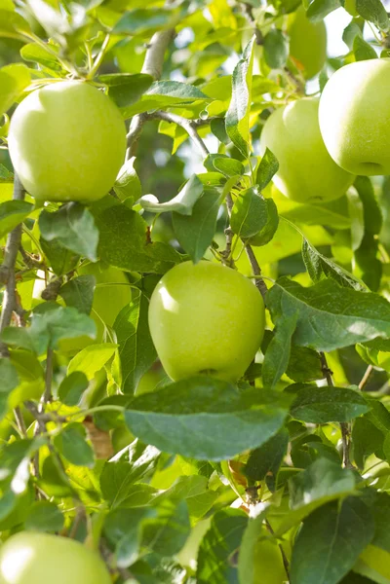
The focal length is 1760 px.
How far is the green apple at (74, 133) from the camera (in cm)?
106.3
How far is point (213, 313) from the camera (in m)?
1.092
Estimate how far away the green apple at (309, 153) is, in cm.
134.1
